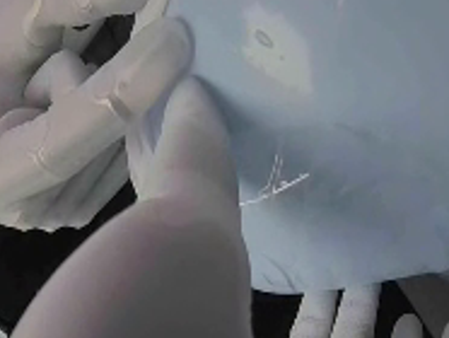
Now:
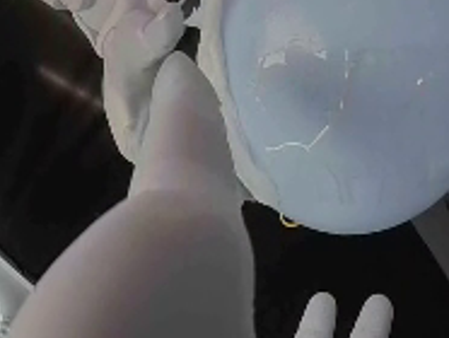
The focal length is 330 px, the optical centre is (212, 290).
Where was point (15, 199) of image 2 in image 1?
out of view
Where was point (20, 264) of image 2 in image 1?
out of view
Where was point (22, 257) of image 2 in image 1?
out of view
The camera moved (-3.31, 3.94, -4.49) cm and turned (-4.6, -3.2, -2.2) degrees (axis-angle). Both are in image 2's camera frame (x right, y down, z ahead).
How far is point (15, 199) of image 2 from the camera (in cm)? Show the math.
Match in image 1: out of view, so can't triangulate
Depth: about 136.8 cm
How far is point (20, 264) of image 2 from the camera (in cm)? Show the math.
Match in image 1: out of view, so can't triangulate
Depth: about 168.0 cm
